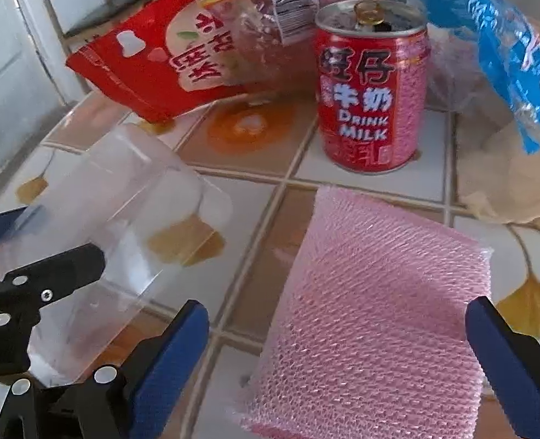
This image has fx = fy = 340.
**Question:** Now determine: the spot at pixel (149, 166) or the red milk can, which is farther from the camera? (Use "not visible" if it's out of view.)
**Answer:** The spot at pixel (149, 166) is farther.

**Question:** Find a red snack bag. Give the pixel, then the depth in cm. (Use "not visible" if it's out of view.)
**Answer:** (198, 46), 20.6 cm

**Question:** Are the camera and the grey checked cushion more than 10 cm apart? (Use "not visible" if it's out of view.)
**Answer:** not visible

**Question:** How far does the camera sit from the spot at pixel (189, 218)?
**Answer:** 19.7 cm from the camera.

**Question:** Where in the image can you see a blue wrapper? (Use "not visible" if it's out of view.)
**Answer:** (504, 33)

